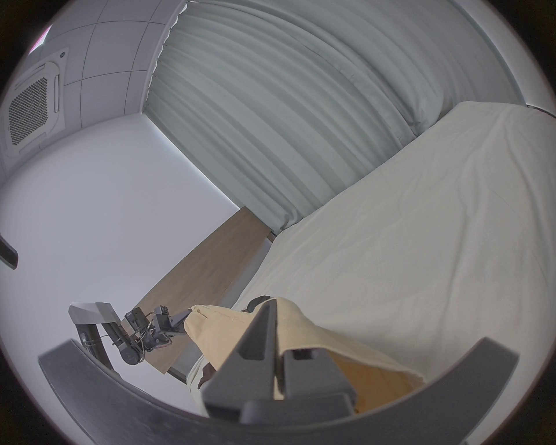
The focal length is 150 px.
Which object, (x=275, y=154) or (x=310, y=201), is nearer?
(x=275, y=154)

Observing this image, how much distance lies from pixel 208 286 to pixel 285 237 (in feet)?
2.40

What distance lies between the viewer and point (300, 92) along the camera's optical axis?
32.35 inches

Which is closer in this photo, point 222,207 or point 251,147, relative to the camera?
point 251,147

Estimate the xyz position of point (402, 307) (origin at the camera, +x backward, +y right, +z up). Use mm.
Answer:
(-224, 253, -171)

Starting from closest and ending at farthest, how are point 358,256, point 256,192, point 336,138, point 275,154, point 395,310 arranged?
point 395,310 → point 358,256 → point 336,138 → point 275,154 → point 256,192

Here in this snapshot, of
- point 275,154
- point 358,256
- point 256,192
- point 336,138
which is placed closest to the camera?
point 358,256

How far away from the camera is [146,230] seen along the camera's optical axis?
943 mm

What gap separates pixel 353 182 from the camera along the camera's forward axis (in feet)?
3.42

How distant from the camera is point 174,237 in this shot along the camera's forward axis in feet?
3.48

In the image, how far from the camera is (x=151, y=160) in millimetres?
1212

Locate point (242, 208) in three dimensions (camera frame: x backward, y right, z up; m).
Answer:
(-1.542, -0.361, 0.152)

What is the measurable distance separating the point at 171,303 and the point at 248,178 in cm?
117.1

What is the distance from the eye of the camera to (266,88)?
0.87 m

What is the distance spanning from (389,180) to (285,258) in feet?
2.45

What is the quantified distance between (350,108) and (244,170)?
1.00 meters

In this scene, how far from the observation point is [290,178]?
125.1 centimetres

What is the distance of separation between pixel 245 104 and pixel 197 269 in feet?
4.33

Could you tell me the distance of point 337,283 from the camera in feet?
1.45

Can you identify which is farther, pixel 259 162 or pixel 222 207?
pixel 222 207

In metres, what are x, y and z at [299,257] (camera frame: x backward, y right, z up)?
(-0.801, 0.122, -0.191)

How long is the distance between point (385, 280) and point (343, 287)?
0.424 feet

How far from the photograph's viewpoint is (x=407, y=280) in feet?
0.85
